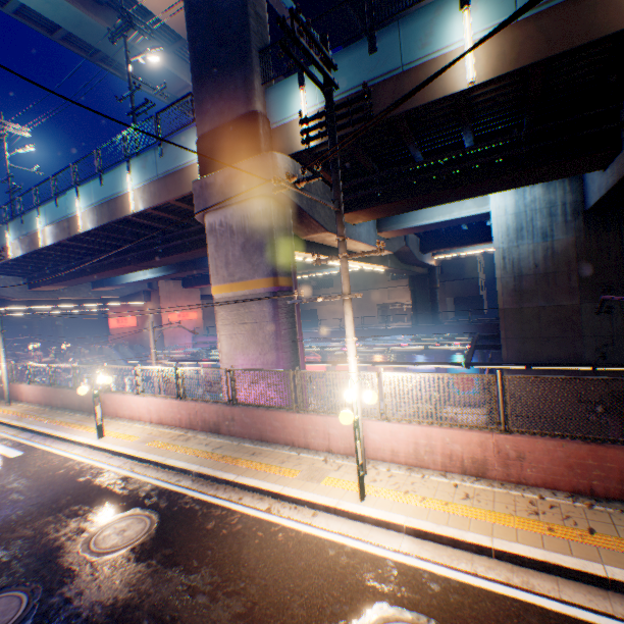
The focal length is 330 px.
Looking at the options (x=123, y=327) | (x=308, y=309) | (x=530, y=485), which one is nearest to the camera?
(x=530, y=485)

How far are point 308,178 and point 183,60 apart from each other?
1159 inches

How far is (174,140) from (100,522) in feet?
46.4

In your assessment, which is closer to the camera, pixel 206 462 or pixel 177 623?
pixel 177 623

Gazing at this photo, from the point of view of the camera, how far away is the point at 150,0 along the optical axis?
19.8 m

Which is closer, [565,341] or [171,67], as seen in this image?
[565,341]

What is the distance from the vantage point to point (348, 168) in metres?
13.3

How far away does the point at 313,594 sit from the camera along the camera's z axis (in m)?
4.75

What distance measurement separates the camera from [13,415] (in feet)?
52.5

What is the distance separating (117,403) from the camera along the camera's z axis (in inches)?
544

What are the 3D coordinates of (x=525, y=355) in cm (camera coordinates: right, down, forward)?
(1040, 211, 1573)

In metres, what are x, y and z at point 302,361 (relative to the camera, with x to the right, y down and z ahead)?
(-0.35, 1.81, 11.94)

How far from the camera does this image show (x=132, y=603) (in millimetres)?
4926

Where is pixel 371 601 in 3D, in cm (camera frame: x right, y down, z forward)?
(84, 407, 456)

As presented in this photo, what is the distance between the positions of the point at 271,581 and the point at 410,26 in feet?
43.7

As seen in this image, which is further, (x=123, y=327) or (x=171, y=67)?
(x=123, y=327)

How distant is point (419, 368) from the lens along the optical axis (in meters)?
30.0

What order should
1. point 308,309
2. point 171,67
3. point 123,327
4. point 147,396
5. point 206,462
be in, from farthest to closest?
1. point 308,309
2. point 123,327
3. point 171,67
4. point 147,396
5. point 206,462

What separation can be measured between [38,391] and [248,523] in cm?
1753

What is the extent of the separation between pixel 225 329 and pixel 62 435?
7172 millimetres

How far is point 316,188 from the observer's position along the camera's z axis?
516 inches

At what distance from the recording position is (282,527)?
6.28 meters

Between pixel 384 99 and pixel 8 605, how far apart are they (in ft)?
44.8
